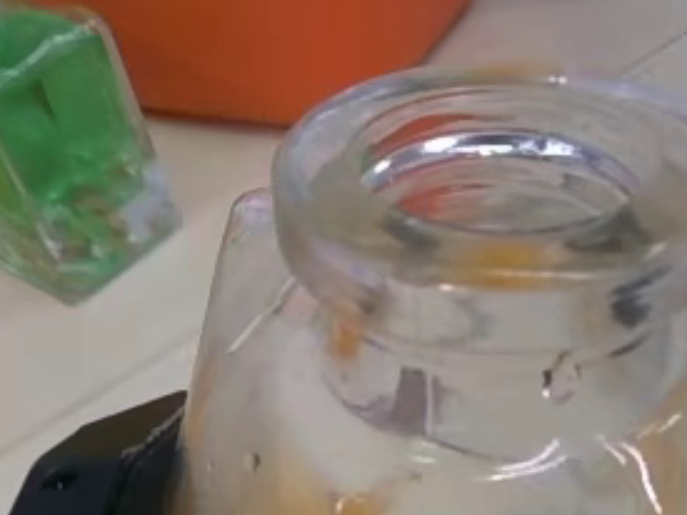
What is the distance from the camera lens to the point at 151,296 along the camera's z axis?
342 mm

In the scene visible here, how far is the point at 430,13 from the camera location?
40.7cm

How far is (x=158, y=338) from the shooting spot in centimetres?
32.4

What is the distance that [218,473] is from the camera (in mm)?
78

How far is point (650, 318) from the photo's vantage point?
7.8cm

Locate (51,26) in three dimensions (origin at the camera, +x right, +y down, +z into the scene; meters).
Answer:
(-0.092, -0.073, 0.320)

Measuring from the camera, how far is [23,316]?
0.35 meters

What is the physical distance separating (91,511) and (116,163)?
279mm

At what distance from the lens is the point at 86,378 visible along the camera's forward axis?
0.32m

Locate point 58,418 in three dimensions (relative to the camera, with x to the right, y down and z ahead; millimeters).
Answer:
(-87, 50, 304)

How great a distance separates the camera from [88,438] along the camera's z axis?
0.08 metres

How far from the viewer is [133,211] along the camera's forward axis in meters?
0.35

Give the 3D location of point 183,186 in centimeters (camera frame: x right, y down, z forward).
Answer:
(-6.2, -2.7, 38.9)
